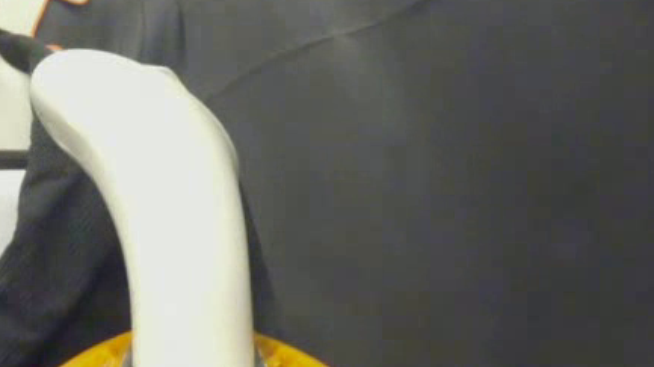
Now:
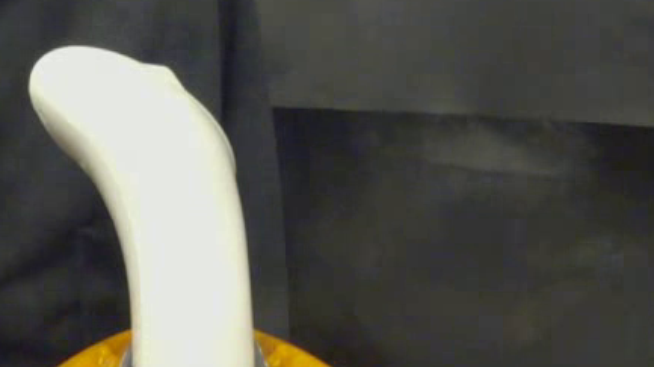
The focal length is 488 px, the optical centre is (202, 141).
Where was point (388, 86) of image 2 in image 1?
[425, 360]
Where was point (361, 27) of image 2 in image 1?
[395, 303]
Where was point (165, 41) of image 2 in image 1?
out of view
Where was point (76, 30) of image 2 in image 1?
out of view
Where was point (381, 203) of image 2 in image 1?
out of view
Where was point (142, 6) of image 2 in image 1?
out of view
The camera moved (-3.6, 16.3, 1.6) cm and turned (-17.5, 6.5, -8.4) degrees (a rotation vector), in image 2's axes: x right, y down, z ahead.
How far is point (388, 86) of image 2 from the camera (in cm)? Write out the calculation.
Match in image 1: (425, 360)
Lens distortion: too large to triangulate
Estimated depth ≈ 36.9 cm
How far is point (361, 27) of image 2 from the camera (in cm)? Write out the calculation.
Match in image 1: (395, 303)
Lens distortion: too large to triangulate
Estimated depth ≈ 38.4 cm
